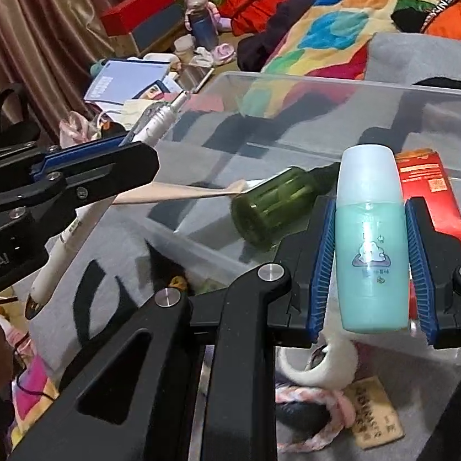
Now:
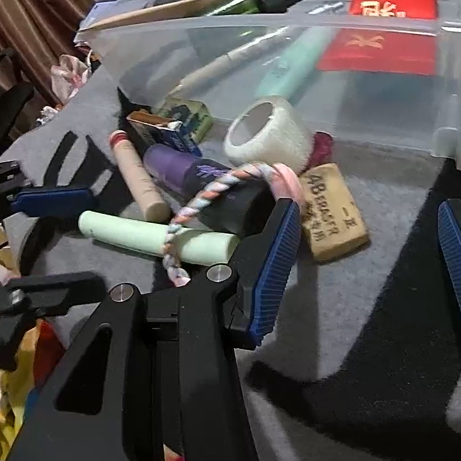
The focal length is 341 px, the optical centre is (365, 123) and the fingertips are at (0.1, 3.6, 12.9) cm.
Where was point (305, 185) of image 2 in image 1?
[353, 398]
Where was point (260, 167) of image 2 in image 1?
[322, 397]
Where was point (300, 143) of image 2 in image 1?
[349, 368]
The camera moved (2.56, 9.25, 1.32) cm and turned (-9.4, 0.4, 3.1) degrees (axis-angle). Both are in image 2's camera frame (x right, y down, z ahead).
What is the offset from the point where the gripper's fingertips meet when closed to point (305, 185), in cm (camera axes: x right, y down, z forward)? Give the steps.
Match in image 1: (353, 398)
Lens distortion: too large to triangulate
Depth by eye: about 14.6 cm
Right of the camera = (x - centre x) * depth / focal length = (305 - 365) * 14.6 / 341 = -2.6 cm
Down from the camera = (y - centre y) * depth / focal length = (185 - 123) * 14.6 / 341 = 2.7 cm
From the fingertips = (right, down, depth) - fingertips = (-2.6, 2.7, 14.6) - (0.1, 3.6, 12.9) = (-2.7, -0.9, 1.7) cm
Between the fingers? no
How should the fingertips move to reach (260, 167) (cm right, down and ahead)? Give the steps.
Match in image 1: (322, 397)
Lens distortion: too large to triangulate
Depth by eye: about 12.7 cm
Right of the camera: about -4.1 cm
Down from the camera: about 1.7 cm
From the fingertips = (right, down, depth) - fingertips = (-4.1, 1.7, 12.7) - (0.1, 3.6, 12.9) = (-4.2, -1.9, -0.2) cm
Between the fingers? no
